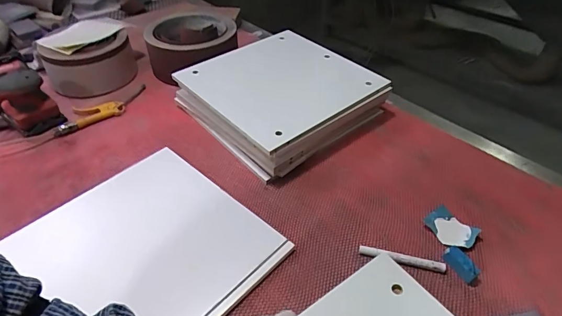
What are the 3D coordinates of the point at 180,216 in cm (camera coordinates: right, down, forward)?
(-22.4, 13.1, 84.1)

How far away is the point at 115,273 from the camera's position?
35.09 inches

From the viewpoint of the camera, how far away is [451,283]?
0.644m

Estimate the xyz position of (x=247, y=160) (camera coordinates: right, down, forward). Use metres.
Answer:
(-0.075, 0.005, 0.836)

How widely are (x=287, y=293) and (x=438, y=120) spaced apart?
2.360ft

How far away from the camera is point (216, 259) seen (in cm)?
77.9

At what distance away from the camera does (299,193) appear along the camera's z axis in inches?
30.78

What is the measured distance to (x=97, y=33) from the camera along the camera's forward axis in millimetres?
1056

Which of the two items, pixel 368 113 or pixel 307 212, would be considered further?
pixel 368 113

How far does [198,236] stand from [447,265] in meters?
0.496

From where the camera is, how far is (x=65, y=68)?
948 millimetres

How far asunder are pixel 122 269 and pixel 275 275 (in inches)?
17.47

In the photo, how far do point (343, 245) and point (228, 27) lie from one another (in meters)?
0.737

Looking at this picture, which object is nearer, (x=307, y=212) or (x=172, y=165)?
(x=307, y=212)

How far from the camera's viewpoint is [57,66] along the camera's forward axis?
950 mm

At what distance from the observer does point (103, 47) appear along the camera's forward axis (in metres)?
0.978

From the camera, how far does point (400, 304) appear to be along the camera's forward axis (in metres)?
0.500

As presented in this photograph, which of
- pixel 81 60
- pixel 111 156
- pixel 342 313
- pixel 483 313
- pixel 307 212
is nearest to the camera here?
pixel 342 313

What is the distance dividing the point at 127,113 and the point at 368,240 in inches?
26.65

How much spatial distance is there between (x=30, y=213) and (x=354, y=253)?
0.622 meters

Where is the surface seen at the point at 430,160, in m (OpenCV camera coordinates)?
(0.350, 0.006, 0.881)

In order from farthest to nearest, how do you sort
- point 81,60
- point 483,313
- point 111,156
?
point 81,60, point 111,156, point 483,313

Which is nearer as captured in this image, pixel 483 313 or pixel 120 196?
pixel 483 313
